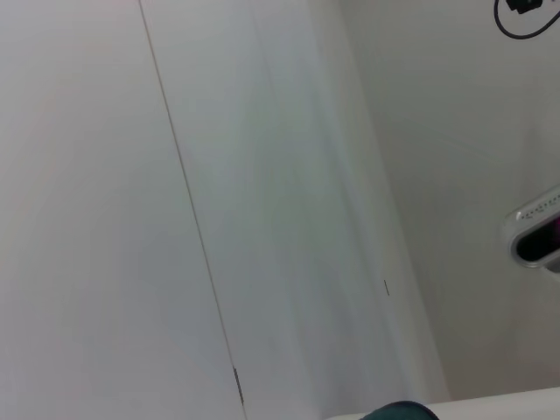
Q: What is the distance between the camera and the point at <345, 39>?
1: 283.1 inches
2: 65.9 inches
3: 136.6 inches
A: 2: 65.9 inches
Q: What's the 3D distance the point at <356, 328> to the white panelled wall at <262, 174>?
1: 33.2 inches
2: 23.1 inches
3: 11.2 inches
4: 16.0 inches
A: 4: 16.0 inches
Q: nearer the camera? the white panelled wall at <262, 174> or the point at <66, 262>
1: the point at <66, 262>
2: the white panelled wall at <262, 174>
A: 1: the point at <66, 262>
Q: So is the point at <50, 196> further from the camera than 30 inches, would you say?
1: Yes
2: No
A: 2: No
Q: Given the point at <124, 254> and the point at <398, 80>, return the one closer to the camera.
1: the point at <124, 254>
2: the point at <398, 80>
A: 1: the point at <124, 254>
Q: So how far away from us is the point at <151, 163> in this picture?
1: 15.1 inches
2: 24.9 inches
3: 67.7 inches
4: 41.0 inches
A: 2: 24.9 inches
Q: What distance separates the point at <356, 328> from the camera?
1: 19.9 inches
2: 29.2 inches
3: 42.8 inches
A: 3: 42.8 inches
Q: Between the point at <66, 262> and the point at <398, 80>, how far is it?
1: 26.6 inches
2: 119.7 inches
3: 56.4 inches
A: 3: 56.4 inches
